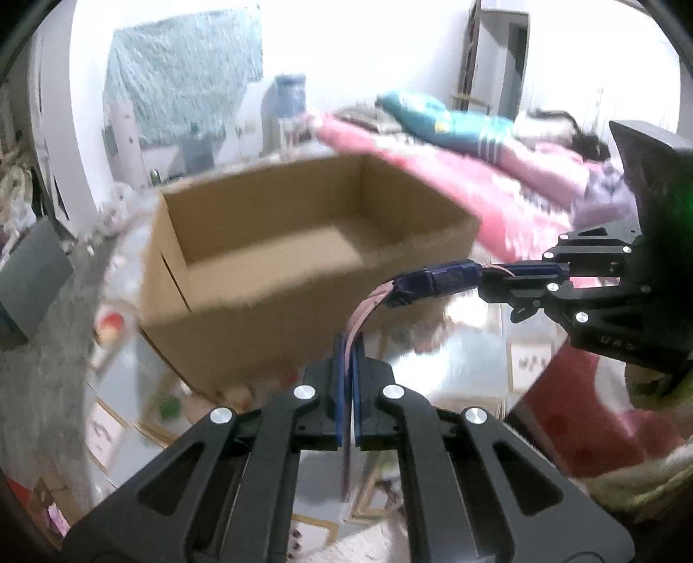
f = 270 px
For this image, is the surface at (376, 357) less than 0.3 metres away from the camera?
yes
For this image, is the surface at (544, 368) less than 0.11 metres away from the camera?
no
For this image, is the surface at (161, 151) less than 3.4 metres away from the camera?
yes
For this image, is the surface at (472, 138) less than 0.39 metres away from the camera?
no
